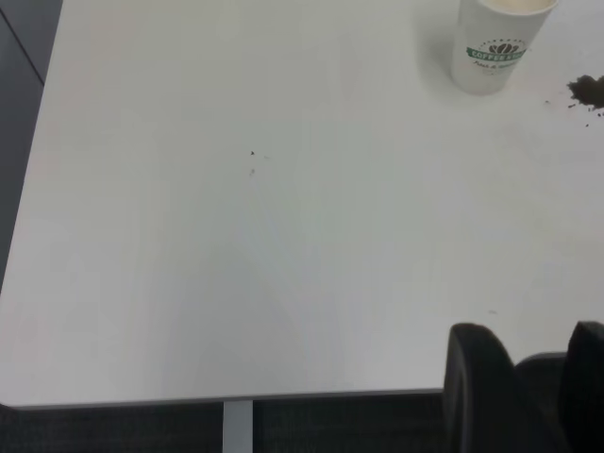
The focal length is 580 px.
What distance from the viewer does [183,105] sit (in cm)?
60.3

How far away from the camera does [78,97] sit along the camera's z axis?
1.997ft

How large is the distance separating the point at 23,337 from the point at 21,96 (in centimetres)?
53.7

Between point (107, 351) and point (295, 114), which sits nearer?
point (107, 351)

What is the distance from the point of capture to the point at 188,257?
1.727 feet

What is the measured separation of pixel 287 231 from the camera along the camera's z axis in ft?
1.761

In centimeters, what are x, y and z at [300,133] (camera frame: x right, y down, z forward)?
(-0.8, -10.2, 58.6)

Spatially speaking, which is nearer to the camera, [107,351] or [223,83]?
[107,351]

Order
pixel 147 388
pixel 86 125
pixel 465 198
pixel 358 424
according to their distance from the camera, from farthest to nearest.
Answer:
pixel 358 424
pixel 86 125
pixel 465 198
pixel 147 388

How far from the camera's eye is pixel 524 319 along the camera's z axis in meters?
0.498

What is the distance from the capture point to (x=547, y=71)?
61.9 centimetres

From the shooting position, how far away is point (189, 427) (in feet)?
4.181

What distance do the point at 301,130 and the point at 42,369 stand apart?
32.1 centimetres

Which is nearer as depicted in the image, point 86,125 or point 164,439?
point 86,125

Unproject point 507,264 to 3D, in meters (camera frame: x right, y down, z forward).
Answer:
(0.178, 0.028, 0.520)

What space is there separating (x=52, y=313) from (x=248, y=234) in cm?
18.2

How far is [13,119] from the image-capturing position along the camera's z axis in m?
0.879

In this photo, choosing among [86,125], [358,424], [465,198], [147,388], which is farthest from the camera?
[358,424]

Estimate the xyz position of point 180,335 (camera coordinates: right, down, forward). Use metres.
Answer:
(-0.109, 0.087, 0.494)

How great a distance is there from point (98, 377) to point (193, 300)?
0.098 m

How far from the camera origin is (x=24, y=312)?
1.655 ft

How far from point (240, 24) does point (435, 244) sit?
13.23 inches

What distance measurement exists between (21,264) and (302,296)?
0.836ft
